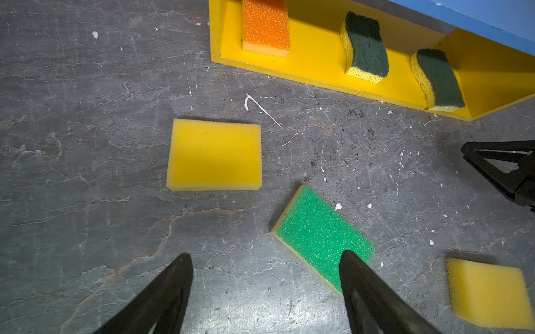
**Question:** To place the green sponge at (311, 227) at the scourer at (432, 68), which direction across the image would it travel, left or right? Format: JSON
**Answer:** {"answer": "right"}

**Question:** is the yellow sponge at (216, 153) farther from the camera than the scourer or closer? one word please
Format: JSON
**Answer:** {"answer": "closer"}

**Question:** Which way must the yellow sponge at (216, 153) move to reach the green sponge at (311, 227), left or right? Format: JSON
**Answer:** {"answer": "right"}

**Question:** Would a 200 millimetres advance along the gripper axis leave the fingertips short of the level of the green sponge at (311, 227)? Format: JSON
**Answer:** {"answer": false}

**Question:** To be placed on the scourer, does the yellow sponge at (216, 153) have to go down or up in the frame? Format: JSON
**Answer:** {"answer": "up"}

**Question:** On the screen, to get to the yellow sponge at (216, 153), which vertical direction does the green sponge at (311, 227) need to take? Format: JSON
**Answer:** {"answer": "up"}

